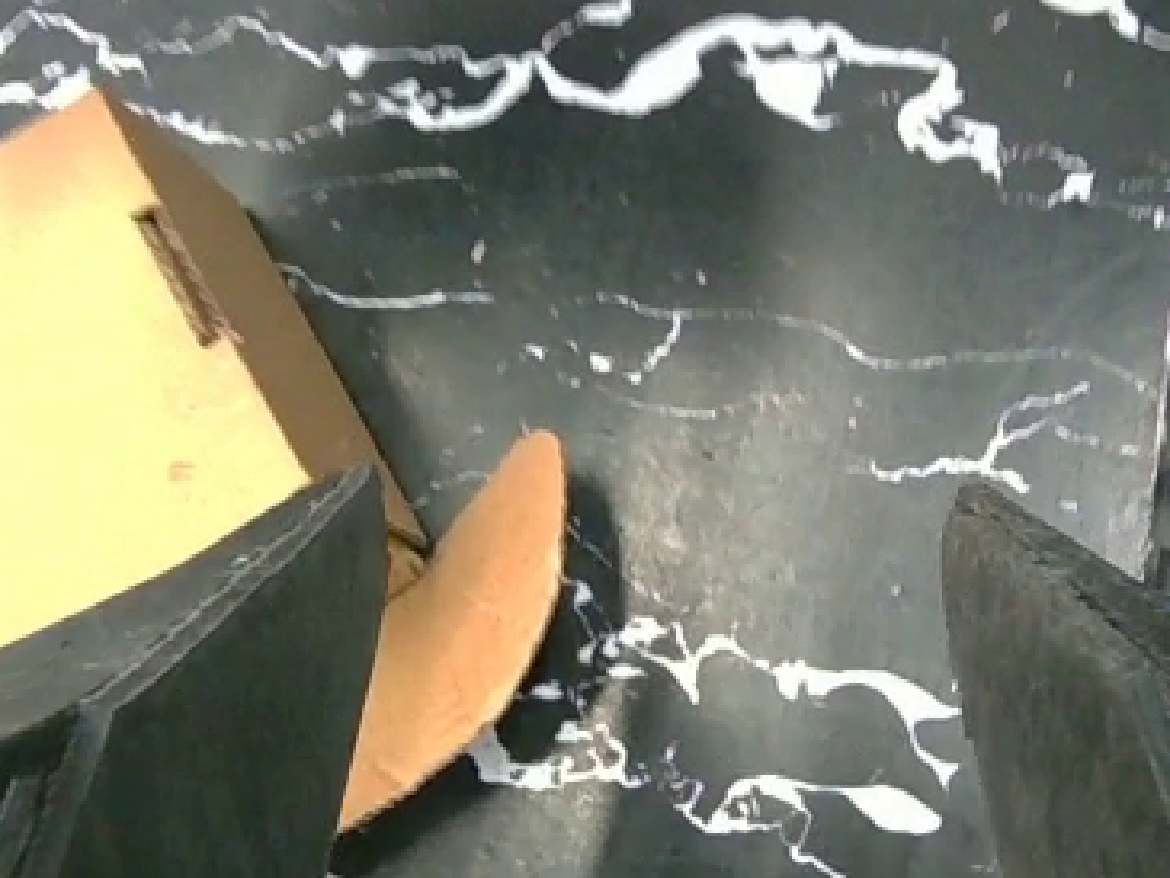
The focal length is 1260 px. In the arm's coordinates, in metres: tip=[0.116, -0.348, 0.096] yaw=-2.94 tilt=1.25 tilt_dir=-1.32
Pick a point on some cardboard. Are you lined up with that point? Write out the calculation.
Cardboard: pixel (59, 376)
Where the gripper would land, going straight down: (728, 625)
Gap right in the picture ~ -0.103 m
Gap up in the picture ~ 0.033 m
Picture right, in the arm's axes = (cos(yaw), sin(yaw)) = (cos(-2.94), sin(-2.94)) = (-0.980, -0.200)
Picture up, in the arm's axes = (-sin(yaw), cos(yaw)) = (0.200, -0.980)
Move = gap right * picture right + gap up * picture up = -0.103 * (-0.980, -0.200) + 0.033 * (0.200, -0.980) = (0.108, -0.012) m
New position = tip + move = (0.116, -0.348) + (0.108, -0.012) = (0.224, -0.360) m
Distance to move = sqrt(0.108**2 + (-0.012)**2) = 0.109 m
Lined up (within 0.02 m)? 0.109 >= 0.02, so no
